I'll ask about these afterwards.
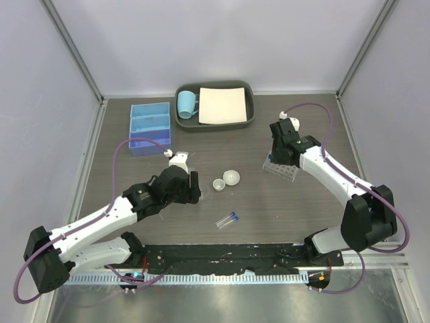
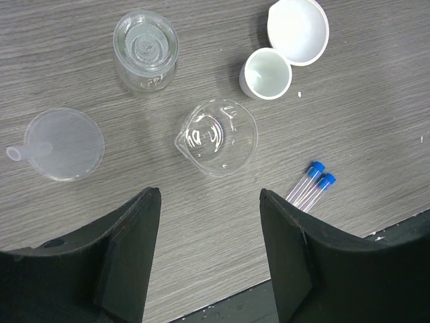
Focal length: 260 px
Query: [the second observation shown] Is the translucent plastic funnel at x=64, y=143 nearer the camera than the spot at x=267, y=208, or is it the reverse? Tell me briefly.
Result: The spot at x=267, y=208 sits closer.
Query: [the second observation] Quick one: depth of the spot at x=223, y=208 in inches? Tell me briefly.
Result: Depth: 11 in.
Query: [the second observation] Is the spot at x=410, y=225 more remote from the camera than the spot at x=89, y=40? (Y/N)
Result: Y
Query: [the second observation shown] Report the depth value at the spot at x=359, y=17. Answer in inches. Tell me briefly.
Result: Its depth is about 11 in.
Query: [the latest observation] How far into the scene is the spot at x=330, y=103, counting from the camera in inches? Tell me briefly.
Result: That's 12 in.
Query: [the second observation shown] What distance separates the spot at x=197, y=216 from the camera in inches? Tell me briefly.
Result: Its depth is about 10 in.
